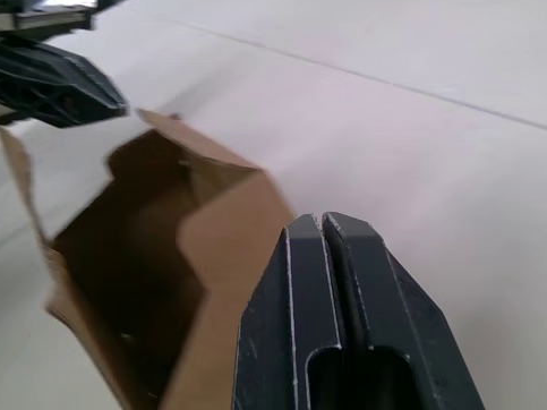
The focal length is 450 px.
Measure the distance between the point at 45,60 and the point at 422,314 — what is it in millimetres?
199

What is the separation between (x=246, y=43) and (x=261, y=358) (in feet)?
1.497

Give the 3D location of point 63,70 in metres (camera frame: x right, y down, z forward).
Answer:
(-0.092, -0.059, 0.196)

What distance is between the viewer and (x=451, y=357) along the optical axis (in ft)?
0.198

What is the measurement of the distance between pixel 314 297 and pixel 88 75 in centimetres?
17.5

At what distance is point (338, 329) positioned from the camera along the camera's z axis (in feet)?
0.203

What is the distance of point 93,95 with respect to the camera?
19.2 cm

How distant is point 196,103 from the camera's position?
1.325ft

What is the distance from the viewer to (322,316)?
0.207ft

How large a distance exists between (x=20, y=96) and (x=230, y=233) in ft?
0.467

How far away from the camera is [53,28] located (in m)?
0.239

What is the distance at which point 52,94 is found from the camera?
0.194 metres

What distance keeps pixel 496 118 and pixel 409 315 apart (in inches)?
10.26

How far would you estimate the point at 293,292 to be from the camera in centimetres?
6.6

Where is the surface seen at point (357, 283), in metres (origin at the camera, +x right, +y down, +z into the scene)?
(0.013, 0.012, 0.068)

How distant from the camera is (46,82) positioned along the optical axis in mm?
191

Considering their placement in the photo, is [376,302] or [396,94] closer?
[376,302]

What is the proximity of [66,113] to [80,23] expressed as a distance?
8.5cm

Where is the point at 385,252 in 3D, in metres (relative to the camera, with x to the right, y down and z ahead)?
(0.019, 0.008, 0.074)
